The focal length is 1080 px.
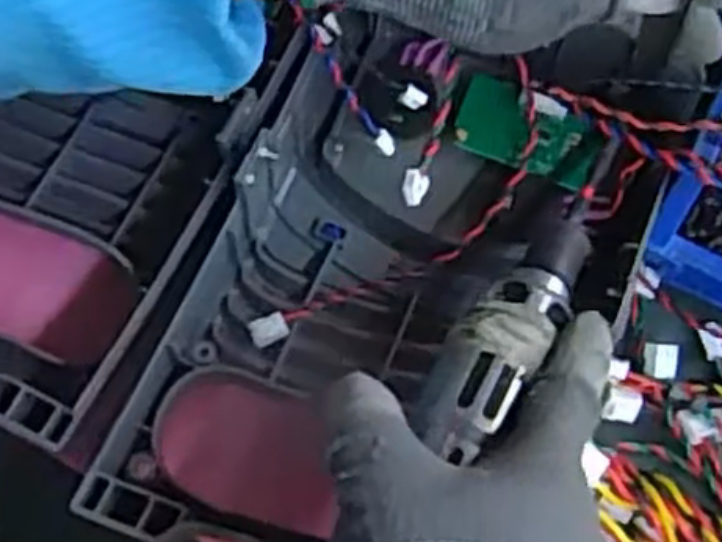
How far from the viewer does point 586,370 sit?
1.140ft

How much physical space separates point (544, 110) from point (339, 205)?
96 mm

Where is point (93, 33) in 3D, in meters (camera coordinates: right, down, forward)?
(-0.083, -0.074, 0.338)

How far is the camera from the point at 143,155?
472mm

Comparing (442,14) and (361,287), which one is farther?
(361,287)

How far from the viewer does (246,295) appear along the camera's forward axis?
1.460ft

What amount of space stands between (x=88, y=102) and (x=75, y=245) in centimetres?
6.3

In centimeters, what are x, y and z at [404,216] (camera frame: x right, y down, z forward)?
(1.9, -2.3, 46.0)

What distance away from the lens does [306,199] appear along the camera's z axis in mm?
460

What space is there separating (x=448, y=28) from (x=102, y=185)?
186 mm

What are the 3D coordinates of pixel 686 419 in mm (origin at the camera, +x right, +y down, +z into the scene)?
(134, 61, 437)

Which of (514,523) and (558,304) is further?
(558,304)

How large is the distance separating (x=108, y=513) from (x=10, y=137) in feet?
0.61

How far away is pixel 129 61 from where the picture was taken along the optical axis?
35.3cm

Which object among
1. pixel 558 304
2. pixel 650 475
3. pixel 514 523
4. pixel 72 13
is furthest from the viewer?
pixel 650 475

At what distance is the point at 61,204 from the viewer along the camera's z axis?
46.8cm

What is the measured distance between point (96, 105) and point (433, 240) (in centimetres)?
15.8

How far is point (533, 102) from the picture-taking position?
445 millimetres

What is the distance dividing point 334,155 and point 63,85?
0.12 meters

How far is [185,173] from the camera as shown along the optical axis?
0.47 m

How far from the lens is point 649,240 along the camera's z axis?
0.43 metres

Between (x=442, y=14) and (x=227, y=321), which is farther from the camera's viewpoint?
(x=227, y=321)

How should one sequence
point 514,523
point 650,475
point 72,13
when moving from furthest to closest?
point 650,475 → point 72,13 → point 514,523
